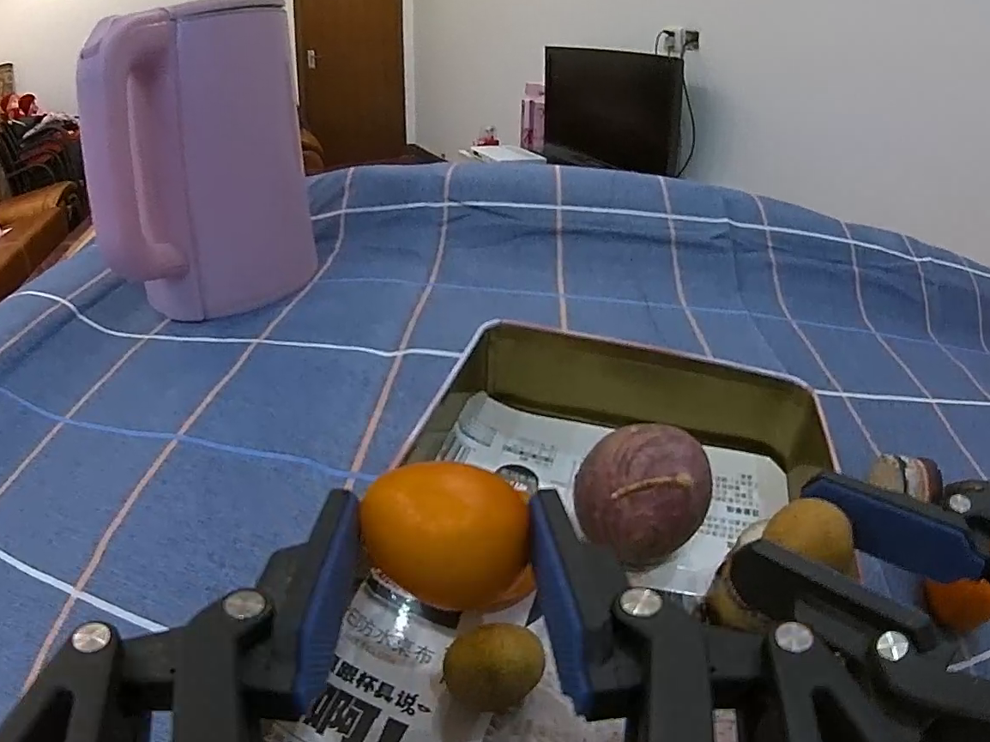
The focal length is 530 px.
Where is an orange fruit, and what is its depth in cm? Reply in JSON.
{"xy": [445, 542], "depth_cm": 10.3}
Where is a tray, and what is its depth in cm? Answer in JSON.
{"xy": [638, 373], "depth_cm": 21.3}
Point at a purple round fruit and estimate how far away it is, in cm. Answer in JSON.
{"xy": [642, 497], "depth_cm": 14.7}
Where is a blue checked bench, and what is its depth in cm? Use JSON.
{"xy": [132, 437], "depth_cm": 22.4}
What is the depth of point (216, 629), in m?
0.07
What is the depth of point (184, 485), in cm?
19.9
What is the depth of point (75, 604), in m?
0.15
